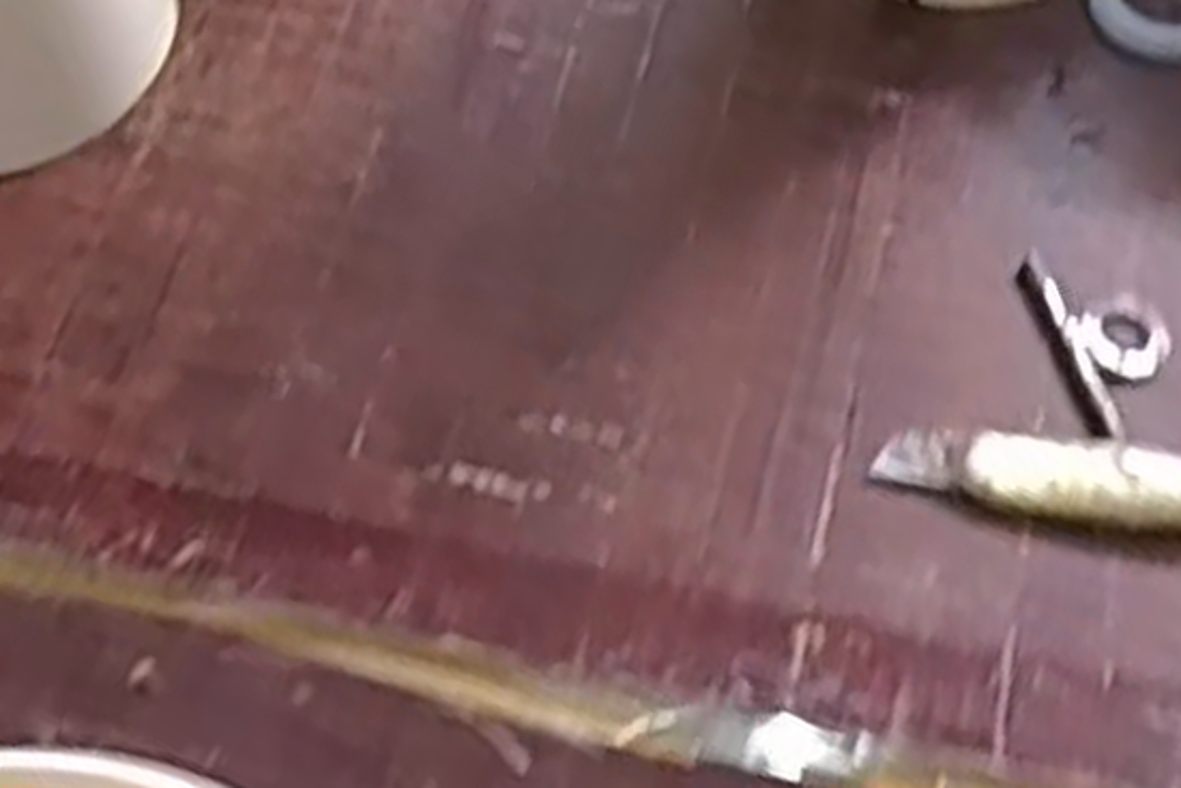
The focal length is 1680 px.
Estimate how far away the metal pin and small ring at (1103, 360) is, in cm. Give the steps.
Edge pixels: (1015, 272), (1170, 355)
True size ≈ 5.9 cm
Size in pixels = √((1170 − 1015)² + (355 − 272)²) = 176 px
Distance from the camera = focal length × true size ÷ size in pixels = 1680 × 5.9 ÷ 176 = 56.3 cm
